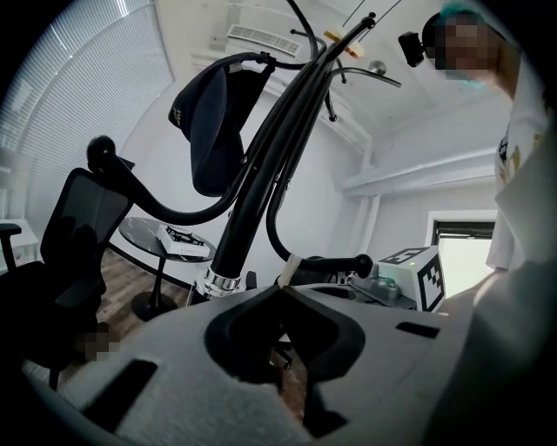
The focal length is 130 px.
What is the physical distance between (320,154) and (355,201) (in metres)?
0.917

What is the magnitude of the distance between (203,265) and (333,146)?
2.480 meters

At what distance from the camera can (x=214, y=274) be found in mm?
113

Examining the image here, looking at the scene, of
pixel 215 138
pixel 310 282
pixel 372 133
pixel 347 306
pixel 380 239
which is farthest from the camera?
pixel 372 133

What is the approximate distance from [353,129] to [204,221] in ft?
7.054

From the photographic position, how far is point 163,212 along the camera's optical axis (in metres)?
0.076

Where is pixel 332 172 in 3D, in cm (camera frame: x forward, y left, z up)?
(181.0, -80.8, 73.7)

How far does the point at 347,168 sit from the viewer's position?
188.9 cm

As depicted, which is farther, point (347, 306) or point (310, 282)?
point (310, 282)

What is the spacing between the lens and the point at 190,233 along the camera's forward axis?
33.56 inches

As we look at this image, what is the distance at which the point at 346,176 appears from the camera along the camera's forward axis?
1.885m

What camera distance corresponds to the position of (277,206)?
12.8cm

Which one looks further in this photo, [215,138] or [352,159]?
[352,159]

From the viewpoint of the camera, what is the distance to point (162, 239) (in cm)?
65.5

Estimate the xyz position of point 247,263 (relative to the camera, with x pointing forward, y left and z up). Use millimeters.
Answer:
(1491, 368, -499)

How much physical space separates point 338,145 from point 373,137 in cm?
62.3

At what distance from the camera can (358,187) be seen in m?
1.606

